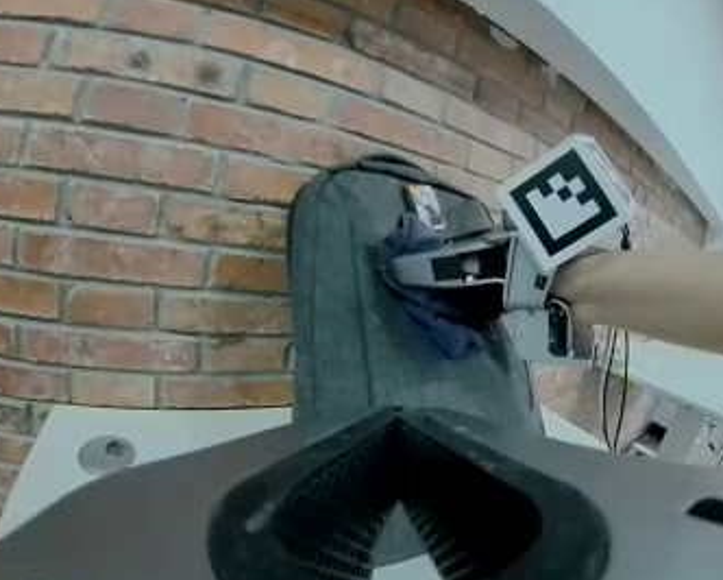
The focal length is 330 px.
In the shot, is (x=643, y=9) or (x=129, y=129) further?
(x=643, y=9)

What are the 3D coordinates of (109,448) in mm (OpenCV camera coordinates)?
(-293, 189, 322)

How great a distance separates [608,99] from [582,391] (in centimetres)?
87.8

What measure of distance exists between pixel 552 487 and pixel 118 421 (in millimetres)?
487

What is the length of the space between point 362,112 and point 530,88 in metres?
0.377

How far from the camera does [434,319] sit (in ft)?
0.913

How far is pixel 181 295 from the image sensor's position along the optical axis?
1.270ft

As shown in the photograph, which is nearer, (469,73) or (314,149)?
(314,149)

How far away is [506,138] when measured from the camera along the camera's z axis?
0.528 metres

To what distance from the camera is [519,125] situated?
1.750ft

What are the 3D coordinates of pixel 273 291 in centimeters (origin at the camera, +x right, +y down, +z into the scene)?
(-11.8, 0.2, 43.5)

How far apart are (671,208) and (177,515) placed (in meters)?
1.621

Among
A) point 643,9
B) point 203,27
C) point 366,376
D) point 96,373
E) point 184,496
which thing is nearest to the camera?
point 184,496

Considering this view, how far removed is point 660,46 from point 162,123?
3.360ft

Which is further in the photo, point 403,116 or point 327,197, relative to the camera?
point 403,116

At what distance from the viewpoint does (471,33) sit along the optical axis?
0.436 m

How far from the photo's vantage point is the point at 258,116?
14.27 inches

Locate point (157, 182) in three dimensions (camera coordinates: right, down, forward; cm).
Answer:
(-23.9, -12.0, 33.9)

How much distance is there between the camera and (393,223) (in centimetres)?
35.1

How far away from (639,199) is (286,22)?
3.614ft

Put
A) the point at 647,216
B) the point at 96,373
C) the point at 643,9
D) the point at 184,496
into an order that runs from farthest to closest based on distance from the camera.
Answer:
1. the point at 647,216
2. the point at 643,9
3. the point at 96,373
4. the point at 184,496

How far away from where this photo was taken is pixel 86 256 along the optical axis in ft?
1.073

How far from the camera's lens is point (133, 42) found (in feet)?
0.904
